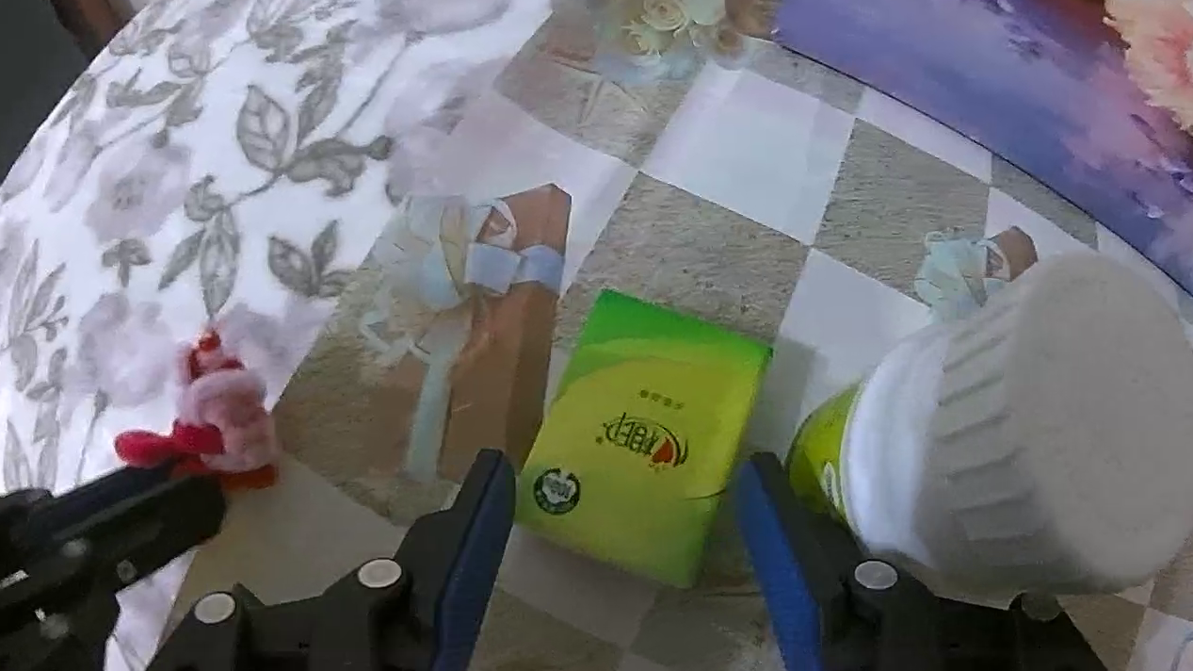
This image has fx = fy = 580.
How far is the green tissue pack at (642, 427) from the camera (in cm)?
14.1
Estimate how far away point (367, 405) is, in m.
0.149
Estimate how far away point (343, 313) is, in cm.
14.8
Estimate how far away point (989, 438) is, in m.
0.061
